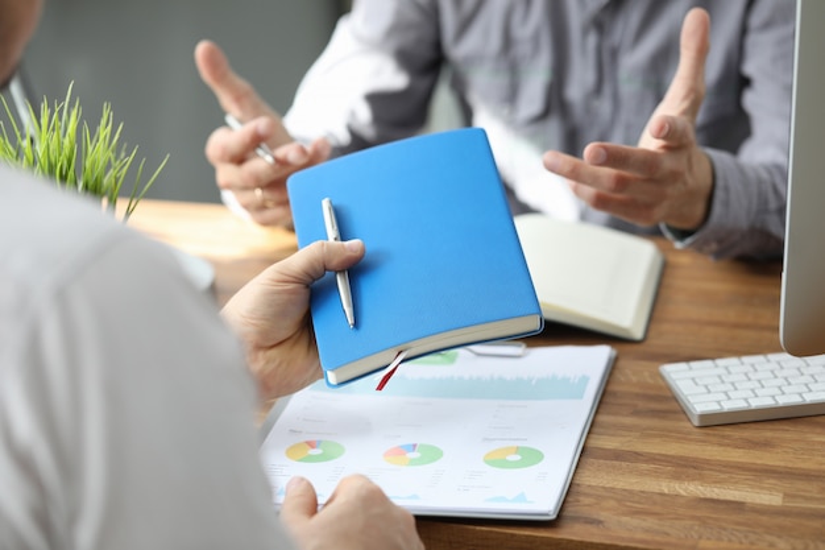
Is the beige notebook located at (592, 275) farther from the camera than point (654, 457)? yes
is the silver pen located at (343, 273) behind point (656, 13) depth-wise no
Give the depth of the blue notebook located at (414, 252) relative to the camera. 1.46 metres
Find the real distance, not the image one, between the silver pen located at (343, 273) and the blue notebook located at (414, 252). 0.07 metres
